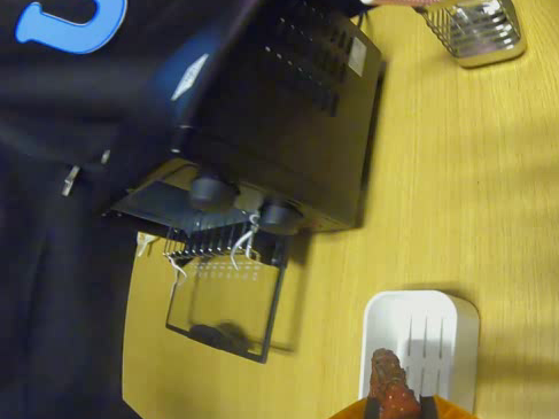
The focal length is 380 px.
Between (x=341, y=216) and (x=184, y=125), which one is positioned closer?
(x=184, y=125)

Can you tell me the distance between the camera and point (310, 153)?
291 mm

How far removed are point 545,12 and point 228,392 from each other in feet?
2.01

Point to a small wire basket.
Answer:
[472,14]

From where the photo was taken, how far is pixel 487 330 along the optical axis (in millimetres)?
204

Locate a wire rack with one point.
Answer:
(218, 241)

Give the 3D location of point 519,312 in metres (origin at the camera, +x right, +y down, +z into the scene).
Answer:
(0.147, 0.073, 0.191)

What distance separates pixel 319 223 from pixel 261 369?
203 mm

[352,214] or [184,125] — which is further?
[352,214]

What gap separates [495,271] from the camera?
215 millimetres

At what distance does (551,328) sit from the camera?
170 millimetres

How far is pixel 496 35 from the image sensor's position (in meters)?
0.25

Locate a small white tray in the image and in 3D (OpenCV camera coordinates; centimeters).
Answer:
(443, 327), at (10.3, 8.8, 21.4)

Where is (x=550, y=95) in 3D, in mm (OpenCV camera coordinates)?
(194, -109, 220)

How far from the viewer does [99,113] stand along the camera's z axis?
1006 mm

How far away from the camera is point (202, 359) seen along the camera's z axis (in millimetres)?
506

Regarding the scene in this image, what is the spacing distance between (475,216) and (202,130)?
0.650 feet

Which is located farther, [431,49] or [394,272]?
[431,49]

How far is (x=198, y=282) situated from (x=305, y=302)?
24.8 cm

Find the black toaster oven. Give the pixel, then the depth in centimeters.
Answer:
[270, 109], 26.6 centimeters

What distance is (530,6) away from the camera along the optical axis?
262mm
